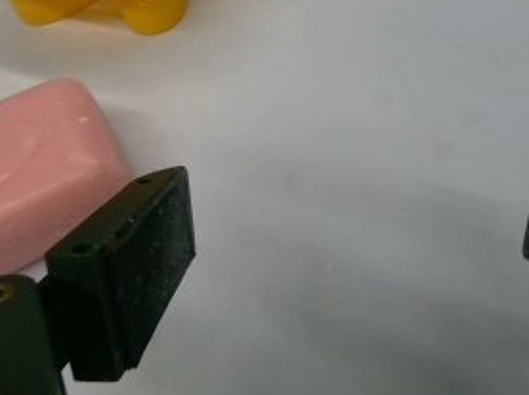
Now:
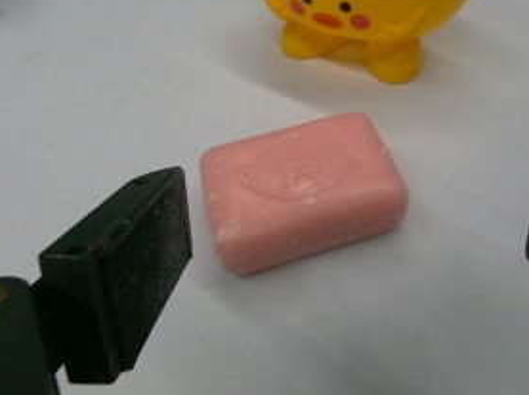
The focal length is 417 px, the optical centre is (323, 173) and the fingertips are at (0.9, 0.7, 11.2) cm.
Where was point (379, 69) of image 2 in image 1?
[129, 19]
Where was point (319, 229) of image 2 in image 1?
out of view
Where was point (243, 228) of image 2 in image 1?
out of view
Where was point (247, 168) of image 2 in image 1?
out of view
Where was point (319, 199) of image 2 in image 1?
out of view
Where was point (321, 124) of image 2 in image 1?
[8, 103]
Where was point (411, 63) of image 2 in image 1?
[168, 6]
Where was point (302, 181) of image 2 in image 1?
out of view
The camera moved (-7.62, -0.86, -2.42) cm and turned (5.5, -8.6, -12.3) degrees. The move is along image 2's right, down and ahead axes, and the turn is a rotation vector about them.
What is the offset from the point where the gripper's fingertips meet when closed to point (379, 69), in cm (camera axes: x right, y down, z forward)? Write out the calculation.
In image 1: (129, 19)
Lens distortion: small
Corrected for the turn = (129, 19) rotated by (-5.5, 8.6, 12.3) degrees = (235, 41)
Shift in x = 235 - 379 = -144 px
Pixels from centre = 235 - 323 = -88 px
Depth = (focal length × move right - pixels from centre × move ahead) / shift = (417 × (-7.62) - (-88) × (-2.42)) / (-144) = (-3177.54 - 212.96) / (-144) = -3390.5 / (-144) = 23.5 cm
Right of the camera = (x - centre x) × depth / focal length = (379 - 323) × 23.5 / 417 = 3.2 cm
Down from the camera = (y - centre y) × depth / focal length = (69 - 173) × 23.5 / 417 = -5.9 cm
Offset = (right, down, depth) - fingertips = (3.2, -5.9, 23.5) - (0.9, 0.7, 11.2) = (2.3, -6.6, 12.3) cm
If I closed now, would that point be between the fingertips? no
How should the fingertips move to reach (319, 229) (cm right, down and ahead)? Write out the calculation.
In image 1: out of view, so can't triangulate
Depth by eye ≈ 15.3 cm
Right of the camera = (x - centre x) × depth / focal length = (319 - 323) × 15.3 / 417 = -0.1 cm
Down from the camera = (y - centre y) × depth / focal length = (229 - 173) × 15.3 / 417 = 2.1 cm
Offset = (right, down, depth) - fingertips = (-0.1, 2.1, 15.3) - (0.9, 0.7, 11.2) = (-1.0, 1.4, 4.1) cm
If I closed now, would that point be between the fingertips? no
